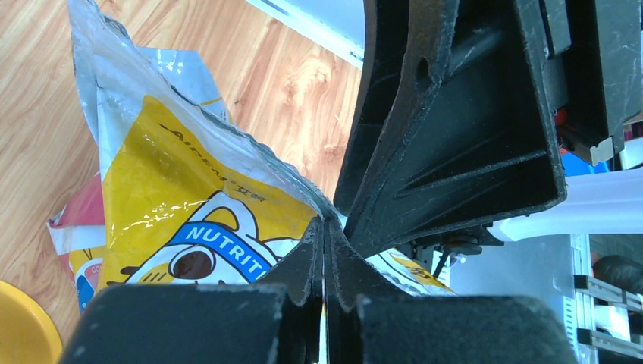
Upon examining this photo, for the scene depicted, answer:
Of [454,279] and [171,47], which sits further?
[454,279]

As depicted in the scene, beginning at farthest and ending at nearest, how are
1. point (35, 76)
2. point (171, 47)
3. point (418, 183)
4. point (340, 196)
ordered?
1. point (171, 47)
2. point (35, 76)
3. point (340, 196)
4. point (418, 183)

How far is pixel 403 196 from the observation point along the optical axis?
0.390ft

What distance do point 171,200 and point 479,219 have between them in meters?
0.14

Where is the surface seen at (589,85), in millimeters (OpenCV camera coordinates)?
(74, -28, 91)

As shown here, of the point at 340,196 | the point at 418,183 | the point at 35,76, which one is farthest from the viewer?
the point at 35,76

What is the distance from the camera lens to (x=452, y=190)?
0.399 feet

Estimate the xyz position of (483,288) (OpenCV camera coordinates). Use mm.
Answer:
(269, 179, 562)

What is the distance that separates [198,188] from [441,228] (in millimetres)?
116

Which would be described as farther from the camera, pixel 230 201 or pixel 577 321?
pixel 577 321

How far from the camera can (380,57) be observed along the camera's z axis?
123mm

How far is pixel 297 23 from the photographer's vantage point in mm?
511

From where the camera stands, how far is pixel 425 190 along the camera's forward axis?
0.392ft

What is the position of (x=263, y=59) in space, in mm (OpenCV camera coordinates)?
(-87, -172, 446)

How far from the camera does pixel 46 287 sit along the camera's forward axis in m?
0.29

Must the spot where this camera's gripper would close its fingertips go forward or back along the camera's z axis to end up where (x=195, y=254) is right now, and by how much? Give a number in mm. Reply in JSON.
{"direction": "forward", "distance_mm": 25}

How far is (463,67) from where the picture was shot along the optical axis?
83mm

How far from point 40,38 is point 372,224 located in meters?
0.40

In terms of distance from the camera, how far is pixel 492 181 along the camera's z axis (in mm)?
121

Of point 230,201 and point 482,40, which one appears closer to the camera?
point 482,40

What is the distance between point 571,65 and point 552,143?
0.074 ft

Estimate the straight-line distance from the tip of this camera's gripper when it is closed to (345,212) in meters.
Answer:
0.01

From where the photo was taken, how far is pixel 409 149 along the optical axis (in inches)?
4.18

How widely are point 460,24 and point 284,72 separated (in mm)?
404

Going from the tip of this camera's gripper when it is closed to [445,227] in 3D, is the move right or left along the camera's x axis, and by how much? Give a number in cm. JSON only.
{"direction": "right", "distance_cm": 4.7}

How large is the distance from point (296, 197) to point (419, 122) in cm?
7.8

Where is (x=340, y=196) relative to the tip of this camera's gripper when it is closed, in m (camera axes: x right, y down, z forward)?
(0.008, -0.012, 0.004)
